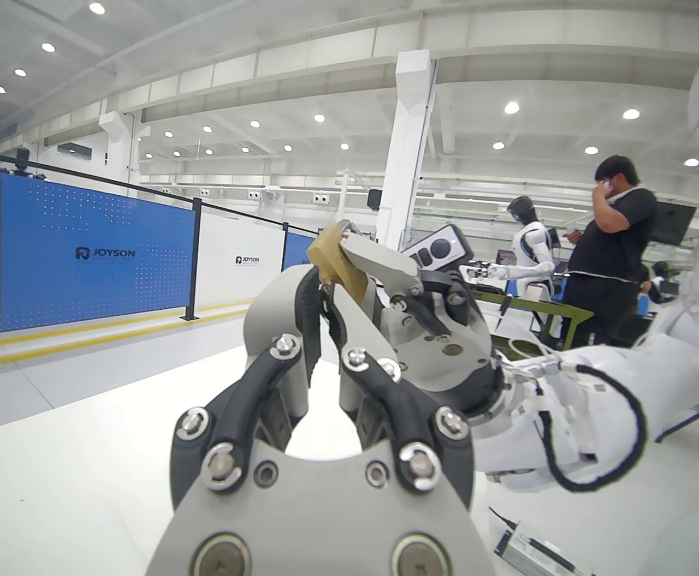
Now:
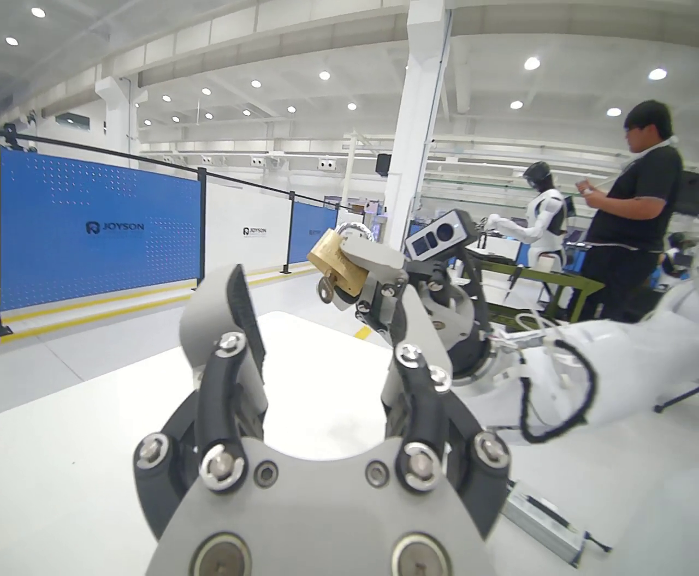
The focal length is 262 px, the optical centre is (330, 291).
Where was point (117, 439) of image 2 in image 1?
[70, 474]
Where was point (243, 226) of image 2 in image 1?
[236, 254]
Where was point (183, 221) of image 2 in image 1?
[176, 249]
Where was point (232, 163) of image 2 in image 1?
[229, 196]
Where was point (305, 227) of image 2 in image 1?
[298, 257]
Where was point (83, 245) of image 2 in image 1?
[71, 270]
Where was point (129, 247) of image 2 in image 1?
[118, 273]
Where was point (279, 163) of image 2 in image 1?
[275, 196]
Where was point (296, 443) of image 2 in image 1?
hidden
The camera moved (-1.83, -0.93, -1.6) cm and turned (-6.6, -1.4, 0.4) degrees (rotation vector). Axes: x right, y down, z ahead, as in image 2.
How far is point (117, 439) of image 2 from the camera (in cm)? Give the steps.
Match in image 1: (70, 474)
Lens distortion: too large to triangulate
Estimated depth ≈ 31.4 cm
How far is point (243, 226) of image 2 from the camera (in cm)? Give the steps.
Match in image 1: (236, 254)
Lens distortion: small
With the camera's turn undone = (236, 254) rotated by (6.6, 1.4, -0.4) degrees = (241, 224)
Shift in x = 241 − 243 = -2 px, too small to triangulate
Estimated depth ≈ 295.1 cm
